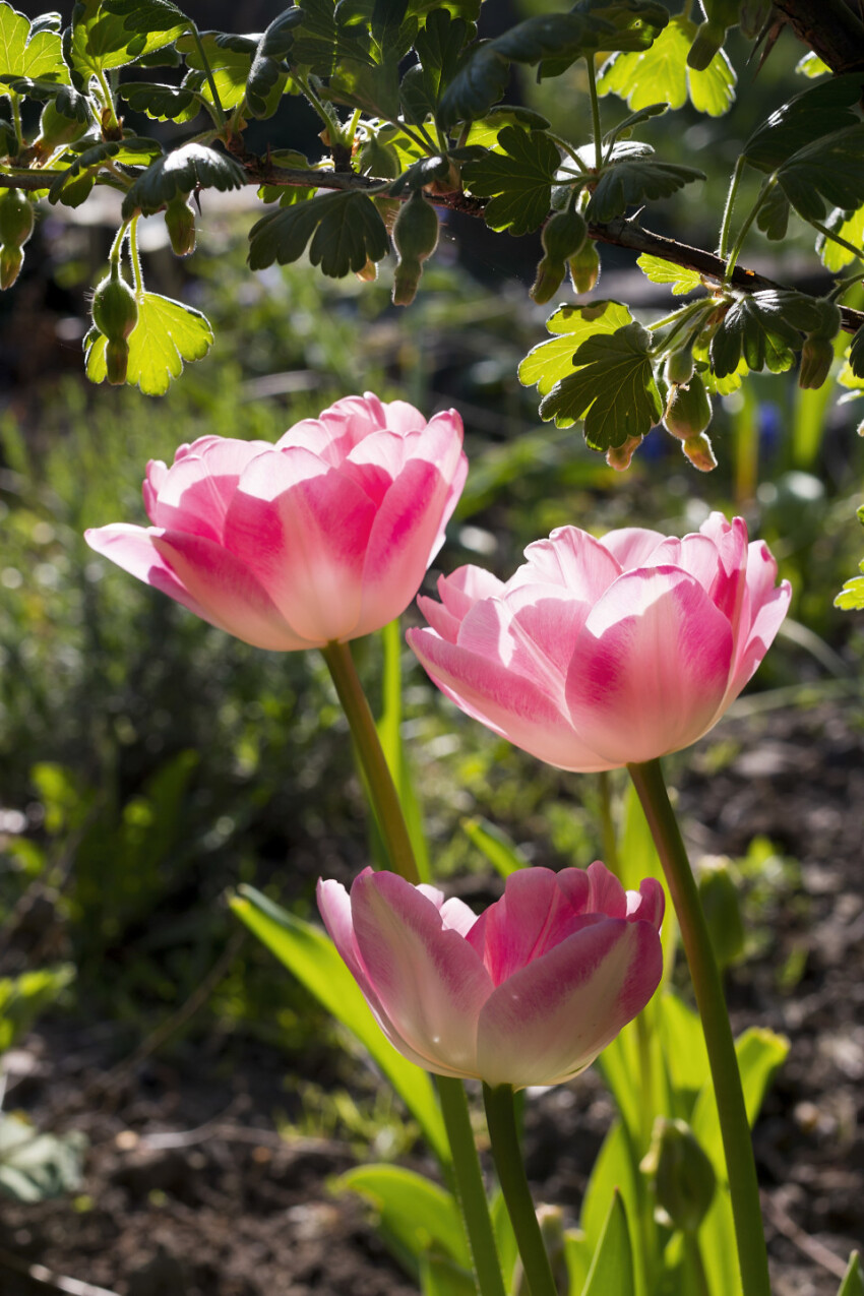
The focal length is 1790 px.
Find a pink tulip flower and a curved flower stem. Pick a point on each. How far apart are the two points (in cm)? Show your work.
Pink tulip flower: at (300, 522), depth ~ 40.8 cm
Curved flower stem: at (371, 759), depth ~ 42.1 cm
Difference across the image ~ 5.7 cm
Depth difference = 42.1 - 40.8 = 1.3 cm
Straight-line distance = sqrt(difference across the image**2 + depth difference**2) = sqrt(5.7**2 + 1.3**2) = 5.8 cm
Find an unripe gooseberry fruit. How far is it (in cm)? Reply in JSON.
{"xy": [412, 245], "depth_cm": 33.5}
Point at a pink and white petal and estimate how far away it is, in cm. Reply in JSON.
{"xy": [504, 703], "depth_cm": 37.3}
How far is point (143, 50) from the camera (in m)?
0.366
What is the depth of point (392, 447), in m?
0.419
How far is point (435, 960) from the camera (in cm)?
35.2
